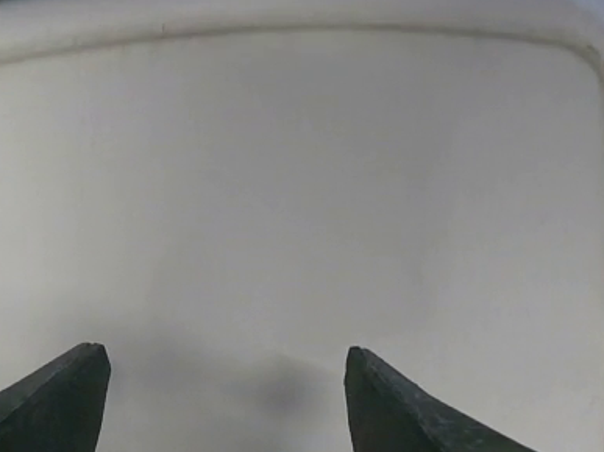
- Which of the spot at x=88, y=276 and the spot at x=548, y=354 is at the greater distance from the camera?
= spot at x=548, y=354
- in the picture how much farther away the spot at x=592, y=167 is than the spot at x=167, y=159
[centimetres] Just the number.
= 4
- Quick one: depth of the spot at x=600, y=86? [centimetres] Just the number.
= 21
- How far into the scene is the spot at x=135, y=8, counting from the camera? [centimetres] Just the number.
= 16
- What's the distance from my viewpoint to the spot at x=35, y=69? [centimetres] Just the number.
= 16
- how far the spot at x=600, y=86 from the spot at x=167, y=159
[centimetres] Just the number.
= 14
